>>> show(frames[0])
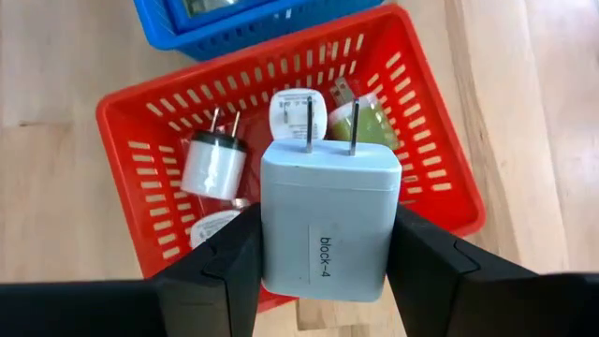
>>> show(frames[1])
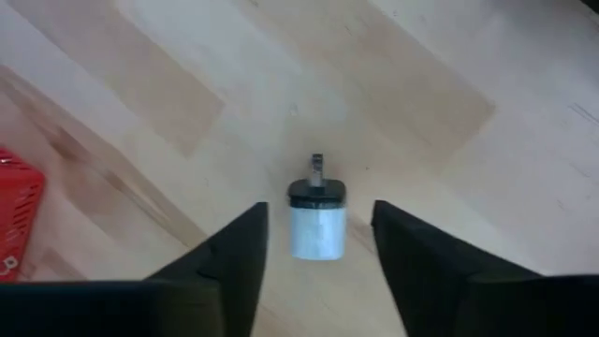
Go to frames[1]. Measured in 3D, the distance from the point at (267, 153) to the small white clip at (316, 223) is 2.2 inches.
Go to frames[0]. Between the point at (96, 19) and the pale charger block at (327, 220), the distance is 8.6 inches.
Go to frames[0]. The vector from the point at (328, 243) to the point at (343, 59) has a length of 4.7 inches.
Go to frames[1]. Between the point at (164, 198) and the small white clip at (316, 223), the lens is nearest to the small white clip at (316, 223).
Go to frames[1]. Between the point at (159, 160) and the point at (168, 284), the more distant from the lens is the point at (159, 160).
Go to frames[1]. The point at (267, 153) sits 7.1 inches from the camera.
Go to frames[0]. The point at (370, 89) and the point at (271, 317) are 6.0 inches apart.
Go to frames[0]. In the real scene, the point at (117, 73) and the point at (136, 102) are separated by 3.0 inches, point to point.
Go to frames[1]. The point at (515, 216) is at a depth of 6.2 inches.
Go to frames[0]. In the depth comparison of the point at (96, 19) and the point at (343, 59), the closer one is the point at (343, 59).
